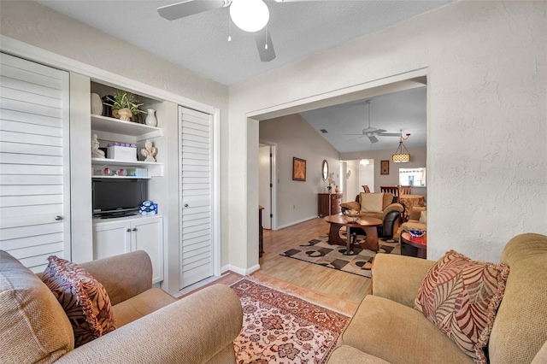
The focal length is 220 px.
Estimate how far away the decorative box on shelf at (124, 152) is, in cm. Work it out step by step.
Endpoints: (107, 151), (137, 152)
Actual span ~ 28.4 cm
Span in pixels = sqrt((137 - 107)**2 + (152 - 151)**2) = 30 px
Depth = focal length * actual span / span in pixels = 220 * 28.4 / 30 = 208.3 cm
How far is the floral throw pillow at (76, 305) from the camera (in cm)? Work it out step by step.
Endpoints: (52, 255), (95, 339)
Actual span ~ 36.0 cm
Span in pixels = sqrt((95 - 52)**2 + (339 - 255)**2) = 94 px
Depth = focal length * actual span / span in pixels = 220 * 36.0 / 94 = 84.3 cm
